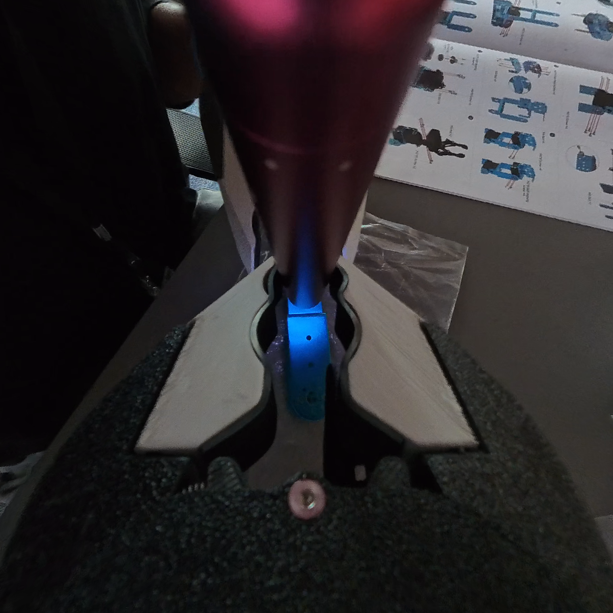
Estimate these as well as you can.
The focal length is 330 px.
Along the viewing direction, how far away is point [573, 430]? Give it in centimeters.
24.5 cm

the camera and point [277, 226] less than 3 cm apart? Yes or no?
no

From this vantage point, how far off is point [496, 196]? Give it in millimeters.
303 mm

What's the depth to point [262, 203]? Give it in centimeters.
6.7 cm

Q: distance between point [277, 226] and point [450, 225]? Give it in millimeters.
266 mm

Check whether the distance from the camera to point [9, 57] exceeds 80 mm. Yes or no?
yes

